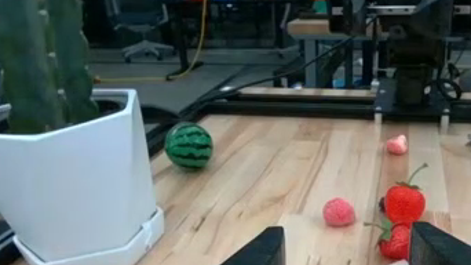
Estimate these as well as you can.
The camera is separated from the green striped ball by 57.2cm.
The vector from the green striped ball located at column 190, row 141 to the white pot located at column 65, row 177 has a length of 23.5cm.
The estimated width of the green striped ball is 5.9cm.
